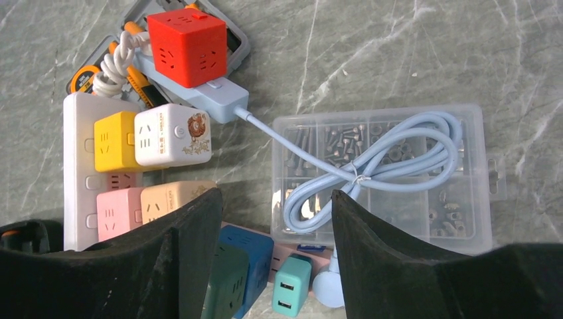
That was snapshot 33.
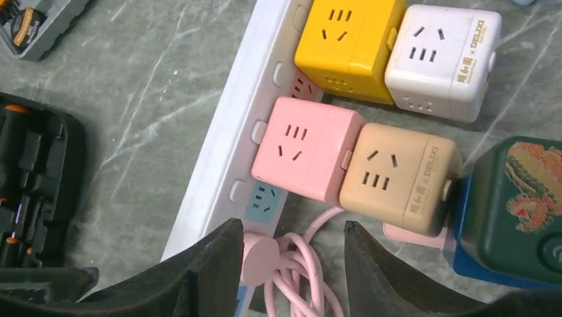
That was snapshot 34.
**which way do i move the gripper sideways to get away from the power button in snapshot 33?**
right

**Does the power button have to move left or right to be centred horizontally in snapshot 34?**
left

